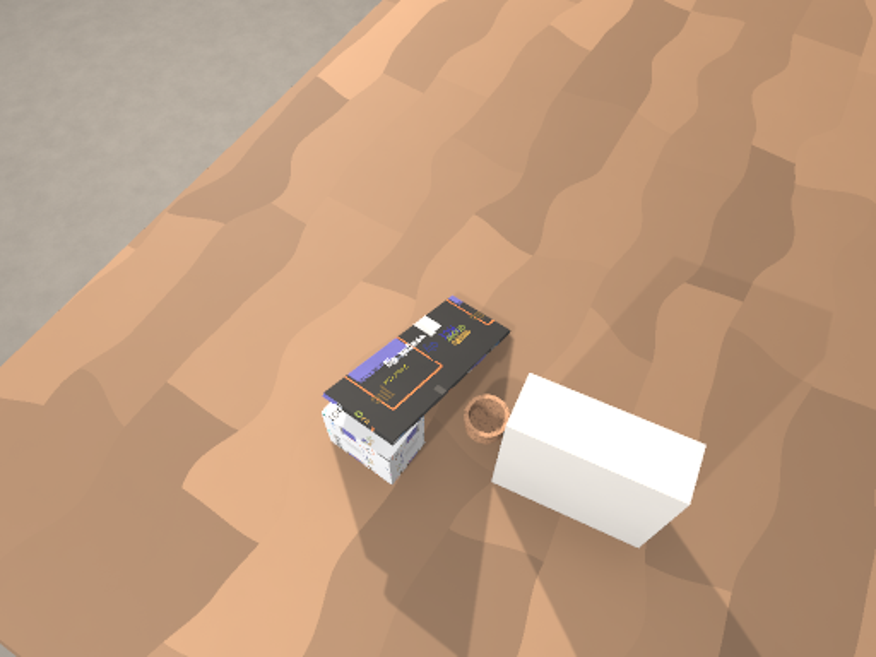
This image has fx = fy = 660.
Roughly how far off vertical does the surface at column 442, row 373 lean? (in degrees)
Approx. 66°
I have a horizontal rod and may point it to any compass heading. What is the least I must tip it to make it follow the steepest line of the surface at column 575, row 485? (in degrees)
Approx. 90°
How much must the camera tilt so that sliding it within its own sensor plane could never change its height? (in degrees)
Approx. 31°
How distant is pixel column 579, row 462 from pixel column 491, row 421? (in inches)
Approx. 4.6 inches
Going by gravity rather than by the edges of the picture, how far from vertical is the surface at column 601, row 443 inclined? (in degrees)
Approx. 90°
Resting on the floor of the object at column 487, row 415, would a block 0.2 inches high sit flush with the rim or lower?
Yes
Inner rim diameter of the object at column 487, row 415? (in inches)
Approx. 1.0 inches
